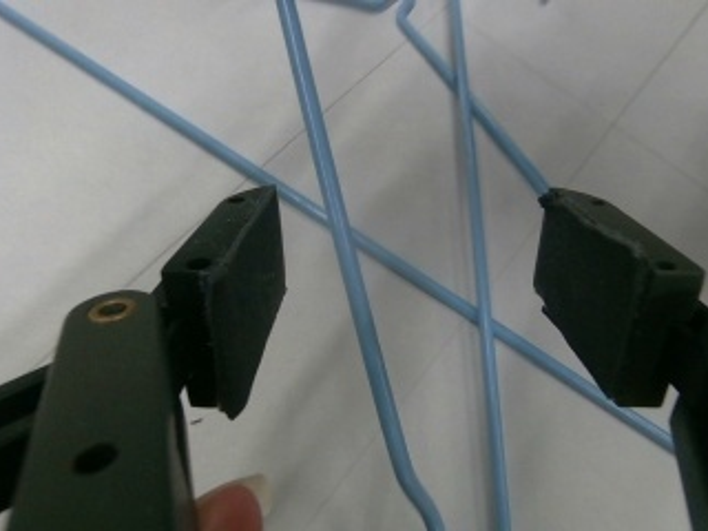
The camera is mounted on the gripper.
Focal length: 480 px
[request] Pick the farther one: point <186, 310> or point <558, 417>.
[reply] Point <558, 417>
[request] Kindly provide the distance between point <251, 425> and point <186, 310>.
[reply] Approximately 3.1 inches
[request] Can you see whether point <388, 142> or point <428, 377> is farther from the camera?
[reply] Point <388, 142>
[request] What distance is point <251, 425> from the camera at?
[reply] Approximately 5.7 inches
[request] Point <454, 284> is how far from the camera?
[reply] Approximately 6.5 inches
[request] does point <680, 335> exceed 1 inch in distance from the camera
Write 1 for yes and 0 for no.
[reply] 1
